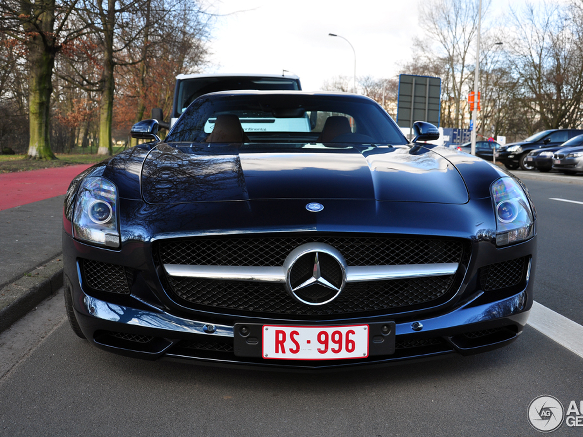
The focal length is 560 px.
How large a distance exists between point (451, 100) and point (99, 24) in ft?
140

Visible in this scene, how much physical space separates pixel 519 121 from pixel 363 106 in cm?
5053

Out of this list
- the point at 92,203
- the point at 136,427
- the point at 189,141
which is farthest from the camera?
the point at 189,141

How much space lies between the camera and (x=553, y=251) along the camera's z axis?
216 inches

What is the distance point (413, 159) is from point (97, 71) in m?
36.8

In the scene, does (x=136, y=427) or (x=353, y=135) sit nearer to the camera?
(x=136, y=427)

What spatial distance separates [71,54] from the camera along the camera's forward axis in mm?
19395

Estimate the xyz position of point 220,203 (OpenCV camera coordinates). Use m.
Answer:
(-0.30, -0.06, 2.39)

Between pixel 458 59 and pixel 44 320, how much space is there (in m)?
50.8

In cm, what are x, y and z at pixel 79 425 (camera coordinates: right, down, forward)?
(-79, 78, 211)

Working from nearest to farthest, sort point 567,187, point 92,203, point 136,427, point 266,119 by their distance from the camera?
point 136,427, point 92,203, point 266,119, point 567,187

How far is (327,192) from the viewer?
2.47 m

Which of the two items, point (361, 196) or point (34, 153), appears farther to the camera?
point (34, 153)

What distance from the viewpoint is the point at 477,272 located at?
2.38 metres

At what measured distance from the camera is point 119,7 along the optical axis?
1934cm

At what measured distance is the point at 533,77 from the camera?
39019 millimetres

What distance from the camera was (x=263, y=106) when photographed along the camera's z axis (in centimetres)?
425

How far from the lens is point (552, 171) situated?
70.6 feet

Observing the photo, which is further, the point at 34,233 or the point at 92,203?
the point at 34,233

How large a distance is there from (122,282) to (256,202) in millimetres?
649

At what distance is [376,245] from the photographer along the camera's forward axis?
2.34m

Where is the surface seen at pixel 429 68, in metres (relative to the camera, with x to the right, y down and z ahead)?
(12.75, -13.93, 52.15)

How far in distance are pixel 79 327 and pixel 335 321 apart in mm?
1155
